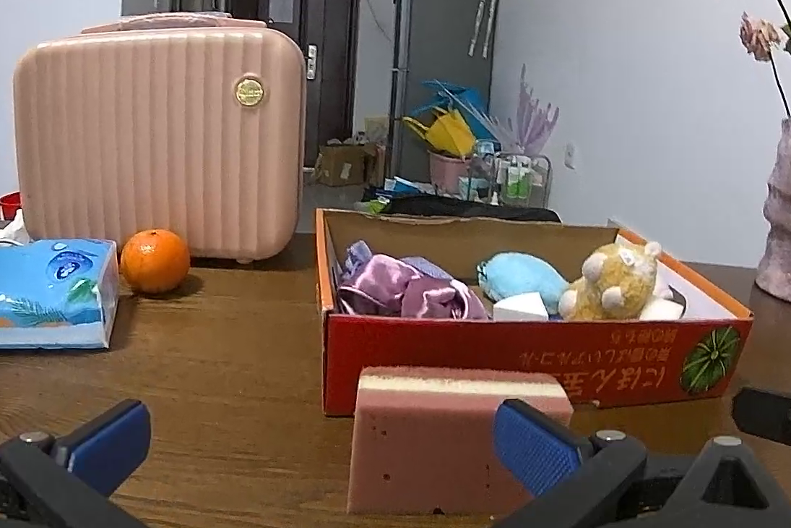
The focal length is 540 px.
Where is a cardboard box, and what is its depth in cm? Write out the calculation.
Pixel: (340, 164)
Edges: (316, 165), (365, 165)
Size in pixels = 365 - 316 = 49 px
Real size: about 40.2 cm
Depth = focal length * real size / size in pixels = 540 * 40.2 / 49 = 443.0 cm
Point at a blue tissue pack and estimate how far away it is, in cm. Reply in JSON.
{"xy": [43, 294], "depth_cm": 35.0}
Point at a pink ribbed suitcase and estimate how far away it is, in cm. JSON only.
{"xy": [172, 121], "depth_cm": 48.1}
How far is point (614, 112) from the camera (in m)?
1.46
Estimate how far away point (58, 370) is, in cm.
34.5
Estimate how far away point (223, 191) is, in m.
0.51
